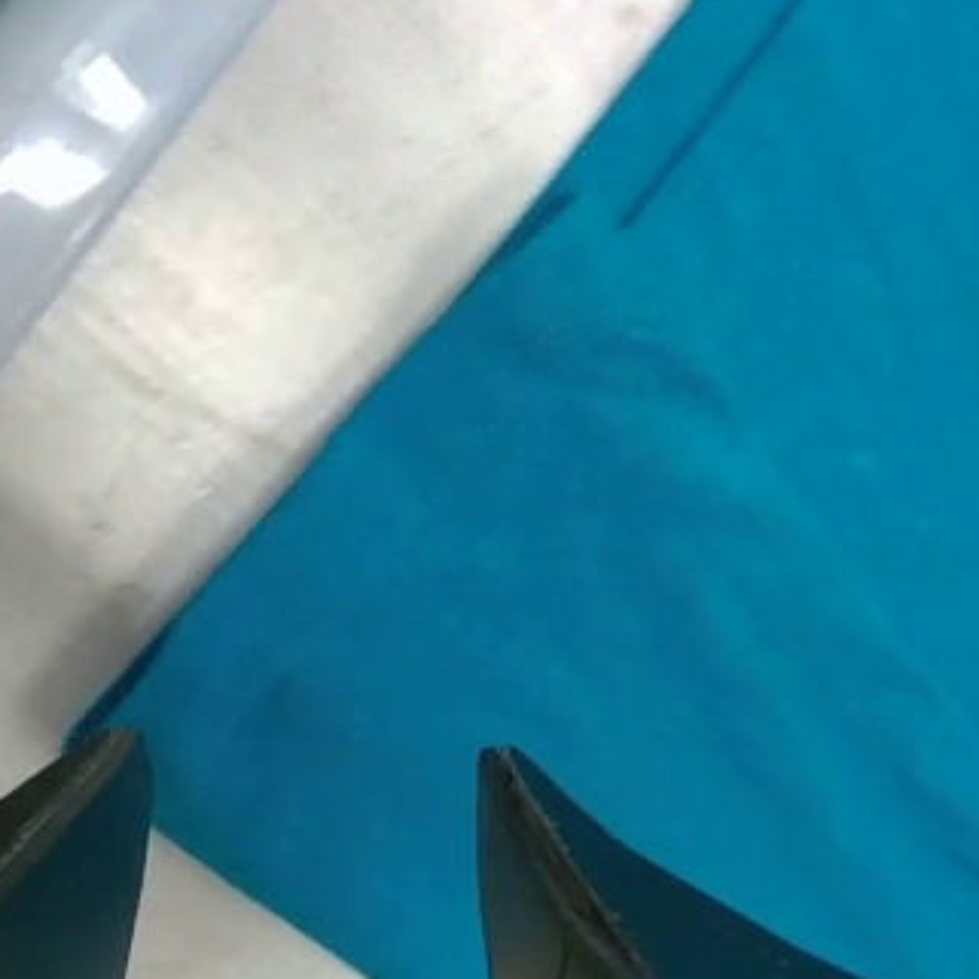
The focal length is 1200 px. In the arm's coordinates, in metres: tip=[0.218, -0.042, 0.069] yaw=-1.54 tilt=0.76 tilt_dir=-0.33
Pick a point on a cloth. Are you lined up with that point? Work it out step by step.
Cloth: at (852, 483)
Where the gripper would land if lowered vertically: (219, 679)
Gap right in the picture ≈ 0.123 m
Gap up in the picture ≈ 0.031 m
Picture right, in the arm's axes = (cos(yaw), sin(yaw)) = (cos(-1.54), sin(-1.54)) = (0.031, -1.000)
Picture up, in the arm's axes = (-sin(yaw), cos(yaw)) = (1.000, 0.031)
Move = gap right · picture right + gap up · picture up = 0.123 · (0.031, -1.000) + 0.031 · (1.000, 0.031) = (0.035, -0.122) m
Target = tip + move = (0.218, -0.042) + (0.035, -0.122) = (0.253, -0.164) m
Distance to move = √(0.035² + (-0.122)²) = 0.127 m
Lined up (within 0.02 m)? 0.127 ≥ 0.02, so no
